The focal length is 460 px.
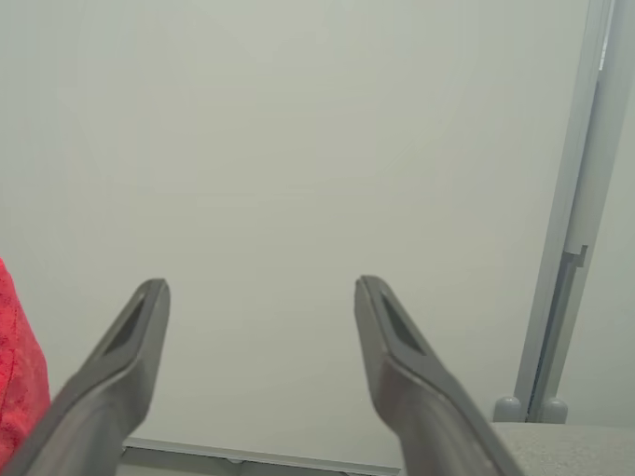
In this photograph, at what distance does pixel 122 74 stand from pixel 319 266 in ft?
1.441

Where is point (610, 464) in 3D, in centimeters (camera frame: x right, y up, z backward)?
(27.2, -21.2, -45.1)

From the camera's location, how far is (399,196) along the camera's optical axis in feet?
2.433

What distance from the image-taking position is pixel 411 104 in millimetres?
711

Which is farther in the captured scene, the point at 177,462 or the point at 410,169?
the point at 177,462

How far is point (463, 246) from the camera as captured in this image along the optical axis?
761 millimetres

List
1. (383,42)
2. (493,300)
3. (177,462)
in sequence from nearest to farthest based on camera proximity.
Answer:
(383,42) < (493,300) < (177,462)

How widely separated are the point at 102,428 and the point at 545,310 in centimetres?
82.8

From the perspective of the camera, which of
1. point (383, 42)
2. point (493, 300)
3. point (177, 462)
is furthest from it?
point (177, 462)

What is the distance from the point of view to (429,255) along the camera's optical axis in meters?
0.763

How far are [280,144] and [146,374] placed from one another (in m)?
0.661

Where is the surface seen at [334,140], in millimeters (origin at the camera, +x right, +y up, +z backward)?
(24, 151, -720)

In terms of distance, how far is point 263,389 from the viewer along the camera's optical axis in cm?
81.1

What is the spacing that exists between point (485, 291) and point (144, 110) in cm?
62.0

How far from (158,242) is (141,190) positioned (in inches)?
3.60

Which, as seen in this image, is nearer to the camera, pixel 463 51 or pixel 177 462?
pixel 463 51

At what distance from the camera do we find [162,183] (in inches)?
28.63

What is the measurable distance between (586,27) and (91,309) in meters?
0.890

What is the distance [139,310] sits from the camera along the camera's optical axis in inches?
3.52

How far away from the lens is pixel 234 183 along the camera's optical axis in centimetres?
73.0

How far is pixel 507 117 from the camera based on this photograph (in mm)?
720

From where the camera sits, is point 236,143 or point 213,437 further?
point 213,437

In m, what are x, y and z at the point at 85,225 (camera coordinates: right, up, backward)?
(-0.396, 0.021, -0.740)
